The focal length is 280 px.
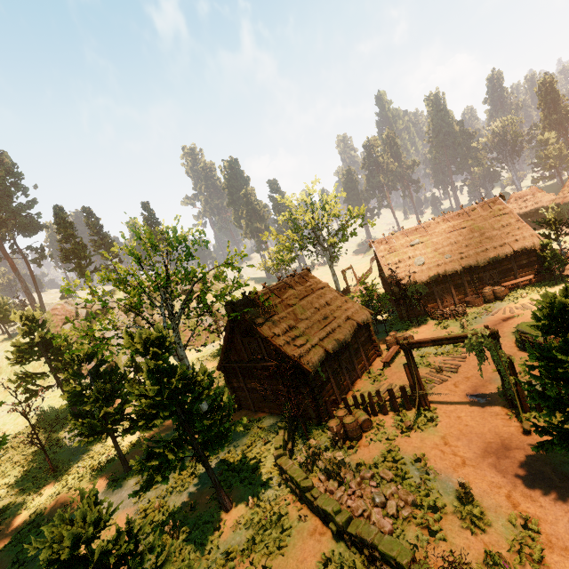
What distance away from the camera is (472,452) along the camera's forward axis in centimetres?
1100

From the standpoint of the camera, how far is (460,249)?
84.7 feet

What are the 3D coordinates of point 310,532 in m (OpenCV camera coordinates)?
(0.92, 8.72, 10.02)

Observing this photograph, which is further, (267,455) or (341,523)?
(267,455)

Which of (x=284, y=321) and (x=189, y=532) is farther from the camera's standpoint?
(x=284, y=321)

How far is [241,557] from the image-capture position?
33.1 feet

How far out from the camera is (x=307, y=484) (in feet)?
34.9

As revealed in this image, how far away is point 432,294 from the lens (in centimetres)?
2611

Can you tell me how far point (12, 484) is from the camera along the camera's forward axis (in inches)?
848

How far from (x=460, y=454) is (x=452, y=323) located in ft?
43.9

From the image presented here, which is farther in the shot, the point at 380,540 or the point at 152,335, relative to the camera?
the point at 152,335

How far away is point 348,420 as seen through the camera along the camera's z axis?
44.9 feet

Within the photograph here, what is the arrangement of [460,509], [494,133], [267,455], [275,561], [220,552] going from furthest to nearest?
1. [494,133]
2. [267,455]
3. [220,552]
4. [275,561]
5. [460,509]

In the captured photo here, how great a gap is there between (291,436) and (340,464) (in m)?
3.94

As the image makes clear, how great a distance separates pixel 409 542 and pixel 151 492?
44.2 feet

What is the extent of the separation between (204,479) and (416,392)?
11754mm

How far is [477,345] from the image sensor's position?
11977mm

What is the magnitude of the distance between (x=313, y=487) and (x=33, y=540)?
27.4ft

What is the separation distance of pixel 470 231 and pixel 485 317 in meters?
9.10

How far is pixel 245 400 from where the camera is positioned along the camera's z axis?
20.5 meters

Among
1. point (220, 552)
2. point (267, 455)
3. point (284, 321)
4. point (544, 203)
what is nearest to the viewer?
point (220, 552)

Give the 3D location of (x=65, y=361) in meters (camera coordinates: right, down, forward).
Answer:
(-20.29, 7.12, 26.34)

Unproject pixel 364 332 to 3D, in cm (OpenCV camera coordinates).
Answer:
(582, 348, 2080)
